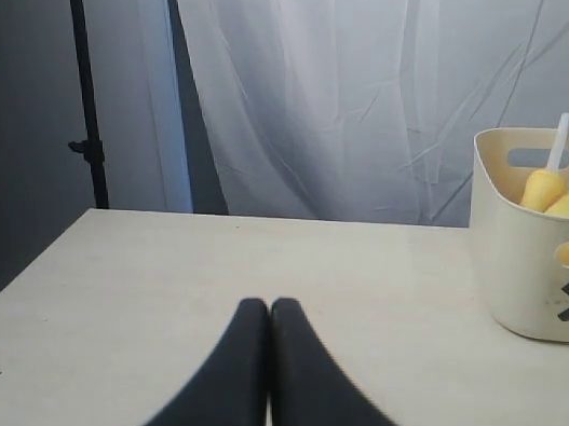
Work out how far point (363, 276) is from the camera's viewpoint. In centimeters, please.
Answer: I'd say 65.2cm.
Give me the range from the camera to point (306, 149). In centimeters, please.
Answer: Close to 94.4cm.
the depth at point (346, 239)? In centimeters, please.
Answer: Approximately 73.0cm.
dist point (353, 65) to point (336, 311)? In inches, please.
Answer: Best guess: 16.3in.
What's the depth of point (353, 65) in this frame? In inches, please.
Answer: 32.5in, roughly.
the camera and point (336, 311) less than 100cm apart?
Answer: yes
